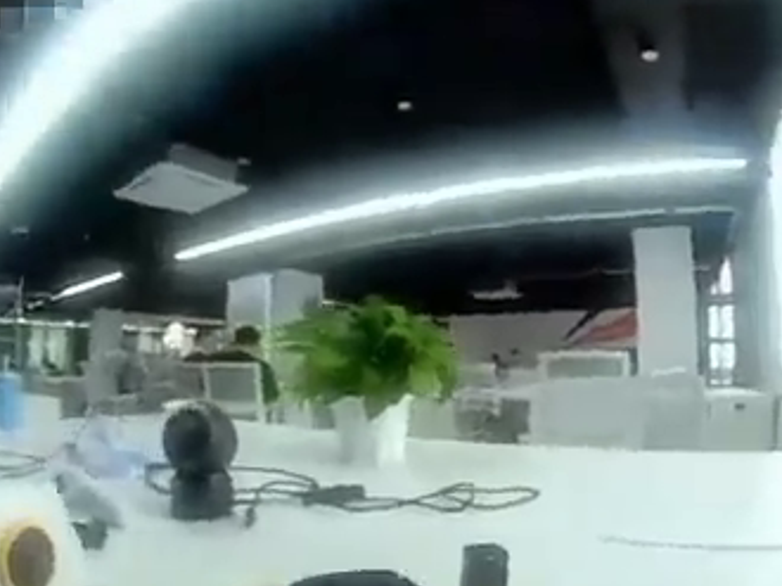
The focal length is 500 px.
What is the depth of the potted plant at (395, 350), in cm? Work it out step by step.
Real size ≈ 24.5 cm
Endpoints: (328, 405), (433, 320)
Size in the image = sqrt((433 - 328)^2 + (405 - 320)^2) = 135 px
Distance = focal length * real size / size in the image = 500 * 24.5 / 135 = 90.7 cm
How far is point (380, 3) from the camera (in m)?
2.052
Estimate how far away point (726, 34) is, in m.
1.859
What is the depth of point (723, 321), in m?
4.170
